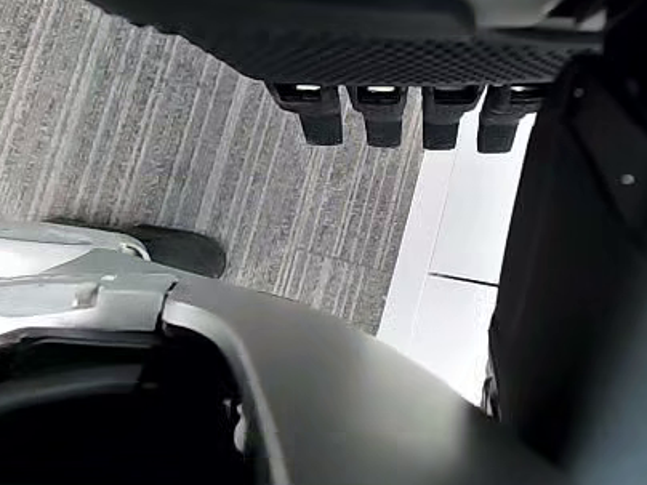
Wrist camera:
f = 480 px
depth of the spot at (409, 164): 69.1 cm
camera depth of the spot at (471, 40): 6.6 cm
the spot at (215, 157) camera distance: 60.4 cm
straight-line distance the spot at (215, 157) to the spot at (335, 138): 46.0 cm
